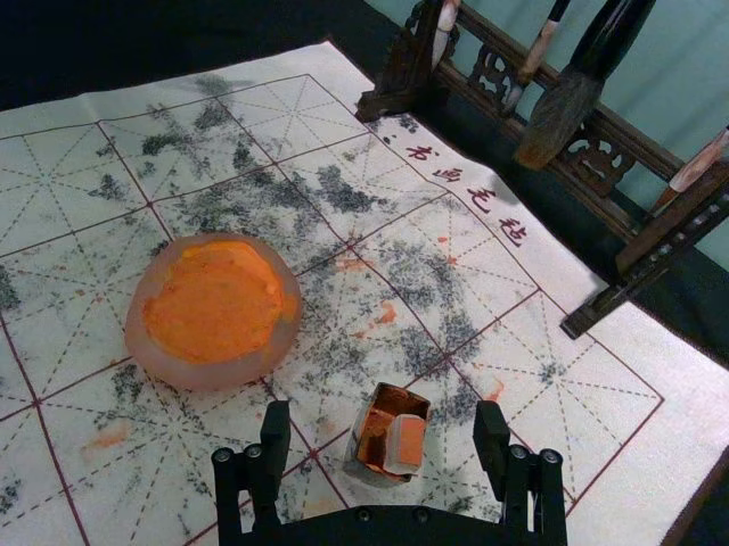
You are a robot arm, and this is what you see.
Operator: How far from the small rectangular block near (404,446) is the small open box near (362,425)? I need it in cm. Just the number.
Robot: 3.8
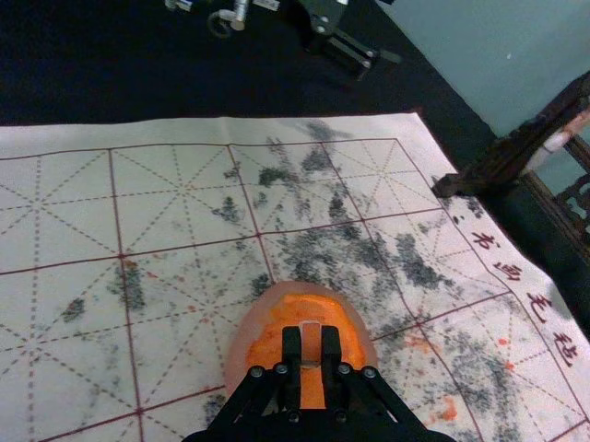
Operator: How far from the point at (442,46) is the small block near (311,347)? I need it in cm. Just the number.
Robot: 53.9
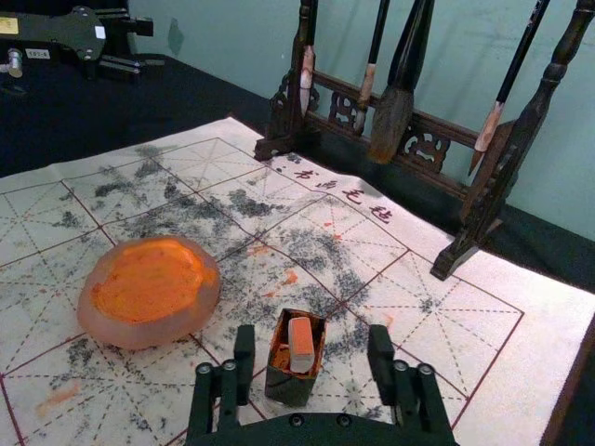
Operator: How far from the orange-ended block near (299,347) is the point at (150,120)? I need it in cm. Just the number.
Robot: 45.6
